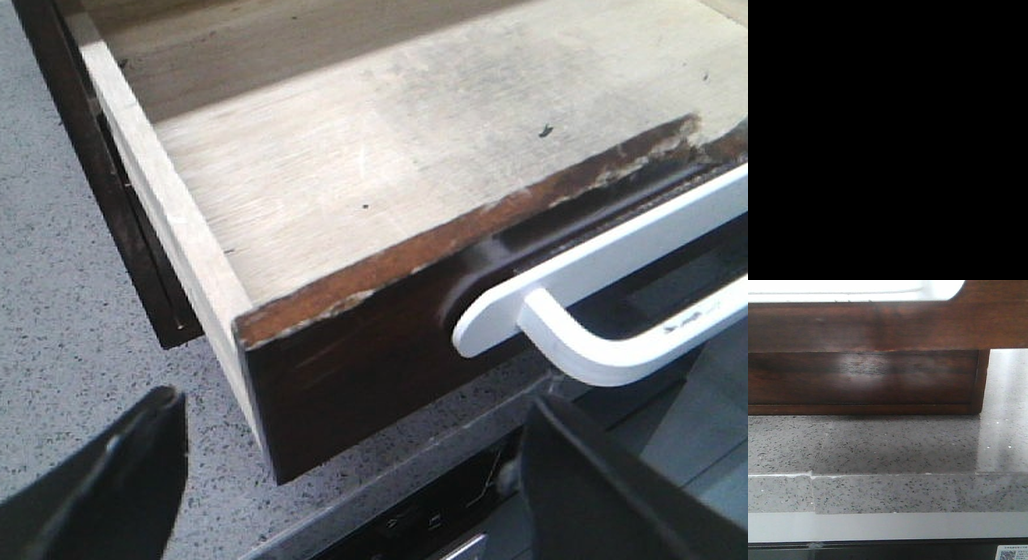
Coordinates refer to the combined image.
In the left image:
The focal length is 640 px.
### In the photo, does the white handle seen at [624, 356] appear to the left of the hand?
no

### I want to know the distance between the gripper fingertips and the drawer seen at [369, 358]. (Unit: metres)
Estimated at 0.046m.

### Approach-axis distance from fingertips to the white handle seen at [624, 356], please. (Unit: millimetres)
45mm in the pointing direction.

